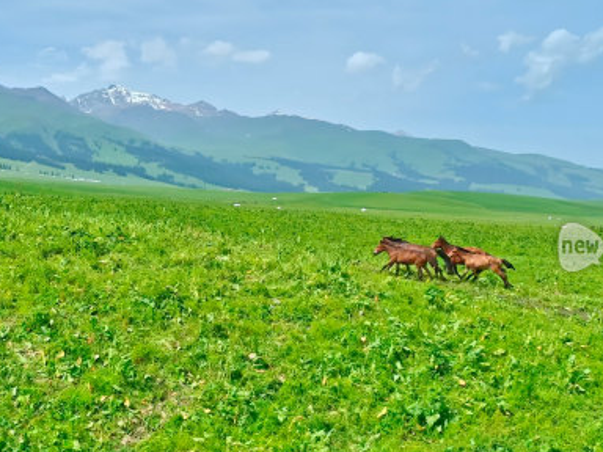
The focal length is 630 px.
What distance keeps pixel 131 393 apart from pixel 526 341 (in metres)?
11.4

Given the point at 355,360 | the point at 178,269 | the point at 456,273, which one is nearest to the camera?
the point at 355,360

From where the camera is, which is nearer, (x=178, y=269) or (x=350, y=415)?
(x=350, y=415)

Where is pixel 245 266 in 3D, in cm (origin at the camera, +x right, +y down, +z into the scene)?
(-208, 151, 2335)

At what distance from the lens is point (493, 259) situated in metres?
30.1

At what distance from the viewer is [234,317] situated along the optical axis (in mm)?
18854

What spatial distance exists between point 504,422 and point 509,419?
0.73ft

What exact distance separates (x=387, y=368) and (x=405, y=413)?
6.74 ft

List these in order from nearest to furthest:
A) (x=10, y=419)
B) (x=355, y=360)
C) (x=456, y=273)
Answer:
(x=10, y=419) → (x=355, y=360) → (x=456, y=273)

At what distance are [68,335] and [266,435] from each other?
6.68 m

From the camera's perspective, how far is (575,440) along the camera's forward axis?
47.2 feet

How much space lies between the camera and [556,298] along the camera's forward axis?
2983 centimetres

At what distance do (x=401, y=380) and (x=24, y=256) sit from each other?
1342cm

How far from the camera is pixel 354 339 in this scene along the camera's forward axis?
59.5ft

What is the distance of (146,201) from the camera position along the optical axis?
7567cm

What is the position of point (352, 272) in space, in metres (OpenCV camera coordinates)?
(2.10, 1.96, 26.42)

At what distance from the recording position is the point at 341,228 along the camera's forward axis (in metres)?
67.2

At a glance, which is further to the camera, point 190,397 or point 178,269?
point 178,269

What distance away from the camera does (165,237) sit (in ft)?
86.1

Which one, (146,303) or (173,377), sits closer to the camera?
(173,377)

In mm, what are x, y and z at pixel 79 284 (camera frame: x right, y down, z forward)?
(-7105, 1901, 19910)

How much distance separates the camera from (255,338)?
17942 millimetres

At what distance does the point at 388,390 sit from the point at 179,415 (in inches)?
204
